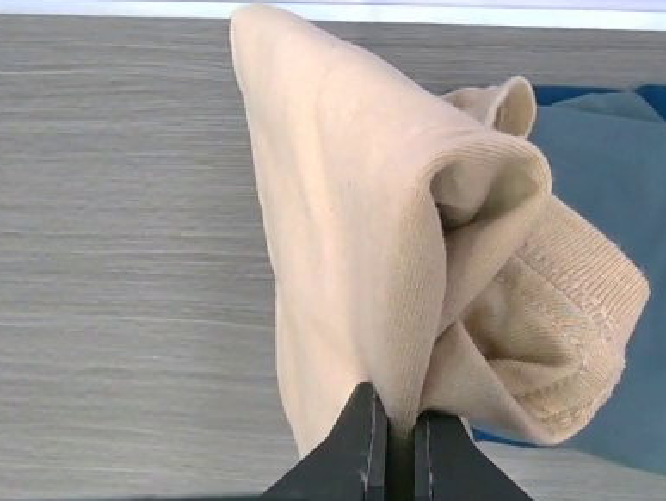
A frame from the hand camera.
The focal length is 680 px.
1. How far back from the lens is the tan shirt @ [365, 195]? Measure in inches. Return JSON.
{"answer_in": 5.2}
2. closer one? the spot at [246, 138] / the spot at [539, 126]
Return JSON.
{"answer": "spot at [539, 126]"}
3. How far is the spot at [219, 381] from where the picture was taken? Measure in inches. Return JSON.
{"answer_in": 17.2}
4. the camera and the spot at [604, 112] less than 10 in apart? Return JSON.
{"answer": false}
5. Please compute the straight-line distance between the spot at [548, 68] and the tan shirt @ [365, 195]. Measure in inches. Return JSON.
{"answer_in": 13.3}
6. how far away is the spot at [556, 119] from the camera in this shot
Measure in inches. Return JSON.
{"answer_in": 14.8}
